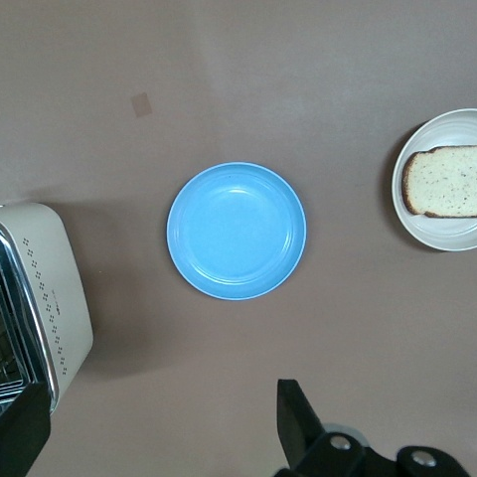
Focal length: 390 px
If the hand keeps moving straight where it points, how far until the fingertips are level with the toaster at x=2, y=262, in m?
0.235 meters

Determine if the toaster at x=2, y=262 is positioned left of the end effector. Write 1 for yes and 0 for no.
1

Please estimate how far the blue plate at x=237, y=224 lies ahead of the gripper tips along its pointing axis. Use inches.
16.0 inches

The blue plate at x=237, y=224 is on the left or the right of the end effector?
right

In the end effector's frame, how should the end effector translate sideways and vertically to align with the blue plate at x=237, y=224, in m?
right by 0.078 meters / up by 0.054 meters

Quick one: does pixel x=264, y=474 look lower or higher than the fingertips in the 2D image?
lower

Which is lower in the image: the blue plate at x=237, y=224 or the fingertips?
the fingertips

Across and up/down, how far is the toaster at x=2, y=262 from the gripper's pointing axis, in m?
left by 0.184 meters / up by 0.021 meters

